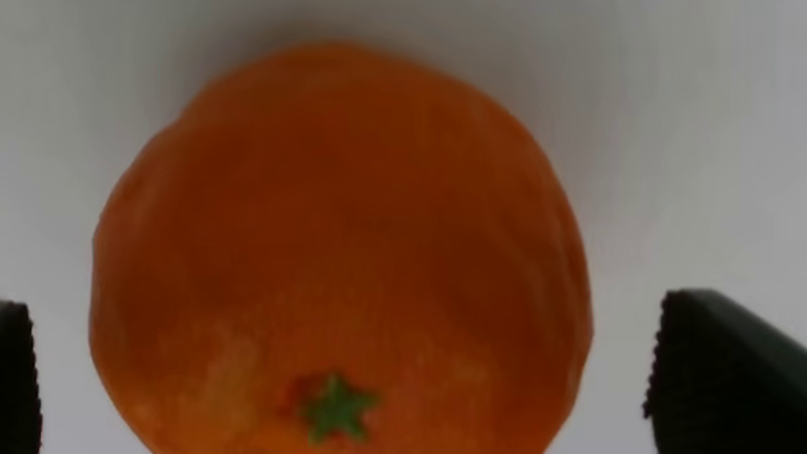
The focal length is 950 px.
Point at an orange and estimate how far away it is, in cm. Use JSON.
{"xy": [339, 247], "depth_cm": 12.5}
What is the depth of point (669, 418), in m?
0.118
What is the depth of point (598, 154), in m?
0.169
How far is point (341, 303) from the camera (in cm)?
12.4
